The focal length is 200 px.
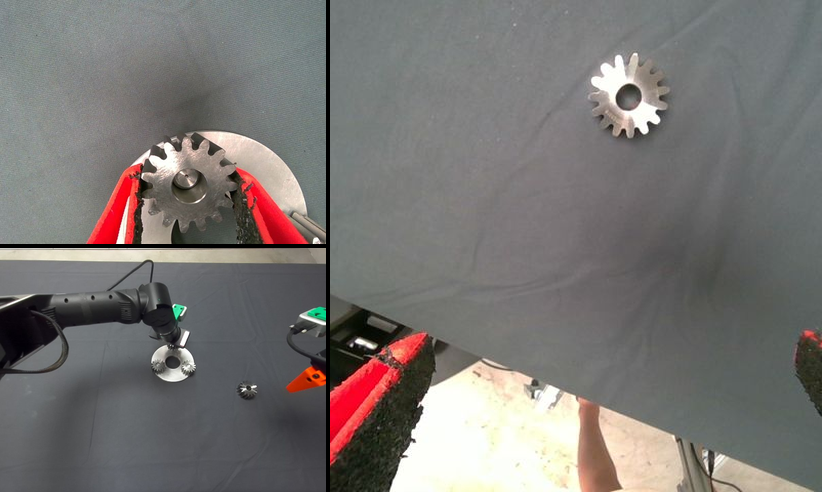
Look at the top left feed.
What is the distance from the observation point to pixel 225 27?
13.2 centimetres

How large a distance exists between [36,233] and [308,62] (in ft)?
0.724

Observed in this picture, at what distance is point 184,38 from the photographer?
0.131 meters

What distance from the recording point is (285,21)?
136 mm

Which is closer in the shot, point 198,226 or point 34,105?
point 198,226

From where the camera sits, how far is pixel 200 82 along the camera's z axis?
13.4 centimetres

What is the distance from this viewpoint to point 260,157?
13.8 cm

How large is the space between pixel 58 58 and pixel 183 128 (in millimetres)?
91

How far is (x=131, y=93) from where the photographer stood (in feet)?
0.426

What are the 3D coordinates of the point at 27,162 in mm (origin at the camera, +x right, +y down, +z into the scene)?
(-90, 24, 127)

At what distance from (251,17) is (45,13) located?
0.434ft

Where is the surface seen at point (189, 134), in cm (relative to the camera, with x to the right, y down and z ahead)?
(1.5, 0.7, 13.1)

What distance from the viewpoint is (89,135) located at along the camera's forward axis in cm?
12.9

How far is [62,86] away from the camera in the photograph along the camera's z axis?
12.5 cm

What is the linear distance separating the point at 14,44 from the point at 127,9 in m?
0.073

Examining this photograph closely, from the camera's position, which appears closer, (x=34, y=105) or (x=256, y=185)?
(x=256, y=185)

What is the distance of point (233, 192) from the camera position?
0.279ft

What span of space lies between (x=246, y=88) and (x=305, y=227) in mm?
101

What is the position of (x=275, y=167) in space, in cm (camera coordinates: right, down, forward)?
(7.8, 3.1, 14.0)

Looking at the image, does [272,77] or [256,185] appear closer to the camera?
[256,185]

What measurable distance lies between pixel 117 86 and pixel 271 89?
0.105 m
